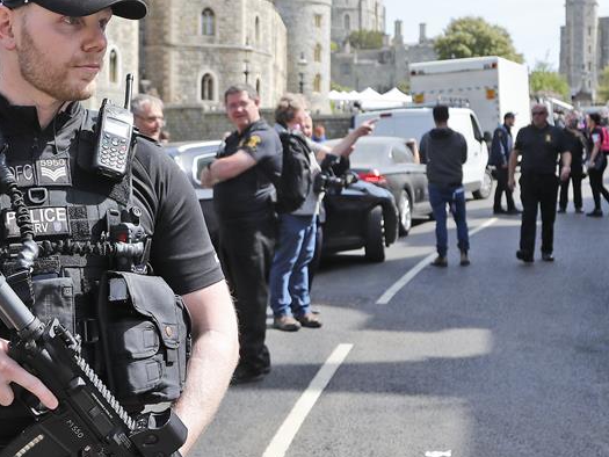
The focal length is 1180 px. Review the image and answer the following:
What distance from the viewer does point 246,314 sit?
26.6 ft

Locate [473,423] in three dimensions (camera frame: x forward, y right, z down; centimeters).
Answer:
(703, 98, 114)

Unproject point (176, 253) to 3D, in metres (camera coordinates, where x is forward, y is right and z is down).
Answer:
(2.56, -0.28, 0.05)

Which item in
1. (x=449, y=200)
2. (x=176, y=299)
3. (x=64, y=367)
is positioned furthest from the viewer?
(x=449, y=200)

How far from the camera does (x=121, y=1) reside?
232 cm

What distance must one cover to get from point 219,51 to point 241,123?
6058 cm

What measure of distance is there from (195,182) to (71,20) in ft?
30.8

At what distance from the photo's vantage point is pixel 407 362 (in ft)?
28.8

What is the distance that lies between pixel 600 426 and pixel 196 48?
204 feet

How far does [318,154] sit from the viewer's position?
11.6 m

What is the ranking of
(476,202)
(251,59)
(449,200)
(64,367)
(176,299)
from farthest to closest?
(251,59) > (476,202) > (449,200) > (176,299) > (64,367)

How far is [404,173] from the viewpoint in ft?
56.5

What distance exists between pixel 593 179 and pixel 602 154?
47 centimetres

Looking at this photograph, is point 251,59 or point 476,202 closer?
point 476,202

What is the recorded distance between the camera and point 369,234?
14018 mm

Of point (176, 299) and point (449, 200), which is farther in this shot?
point (449, 200)

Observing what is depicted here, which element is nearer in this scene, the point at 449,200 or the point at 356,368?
the point at 356,368

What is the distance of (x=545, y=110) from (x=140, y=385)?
1231cm

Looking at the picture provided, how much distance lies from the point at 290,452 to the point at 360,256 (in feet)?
27.9

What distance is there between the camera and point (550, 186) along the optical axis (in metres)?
13.8

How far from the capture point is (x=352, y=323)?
34.4ft

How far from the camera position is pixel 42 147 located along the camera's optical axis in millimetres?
2398

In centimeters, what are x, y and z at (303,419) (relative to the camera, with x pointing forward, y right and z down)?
(719, -1, 115)
